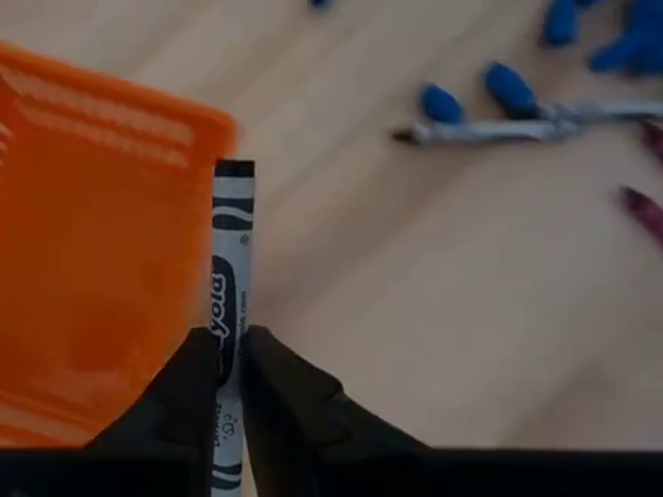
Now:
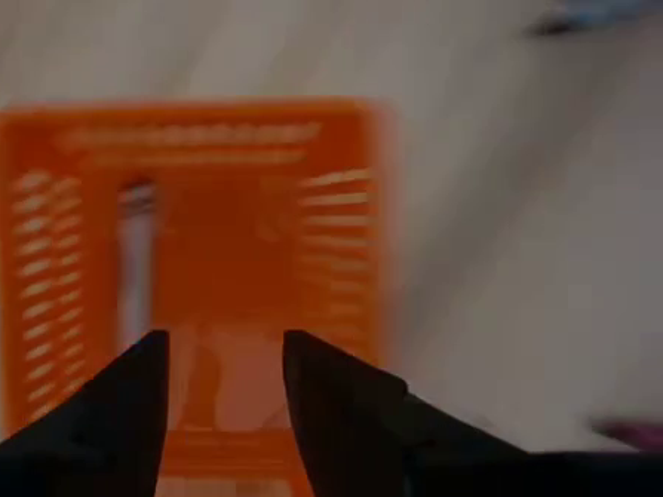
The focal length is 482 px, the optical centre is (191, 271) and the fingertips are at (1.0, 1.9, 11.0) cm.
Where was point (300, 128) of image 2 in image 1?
[186, 126]
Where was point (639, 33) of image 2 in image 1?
[482, 155]
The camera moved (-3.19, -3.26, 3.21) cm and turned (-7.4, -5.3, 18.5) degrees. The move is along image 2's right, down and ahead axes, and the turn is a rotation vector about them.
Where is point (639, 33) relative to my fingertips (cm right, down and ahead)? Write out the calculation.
Match in image 1: (482, 155)
Lens distortion: small
Corrected for the turn = (482, 155) rotated by (7.4, 5.3, -18.5) degrees = (494, -28)
Shift in x = 494 - 639 = -145 px
Pixels from centre = 494 - 191 = 303 px
Depth = (focal length × move right - pixels from centre × move ahead) / shift = (482 × (-3.19) - 303 × 3.21) / (-145) = (-1537.58 - 972.63) / (-145) = -2510.21 / (-145) = 17.3 cm
Right of the camera = (x - centre x) × depth / focal length = (639 - 191) × 17.3 / 482 = 16.1 cm
Down from the camera = (y - centre y) × depth / focal length = (33 - 271) × 17.3 / 482 = -8.5 cm
From the fingertips = (right, down, depth) - fingertips = (16.1, -8.5, 17.3) - (1.0, 1.9, 11.0) = (15.1, -10.4, 6.3) cm
Between the fingers? no
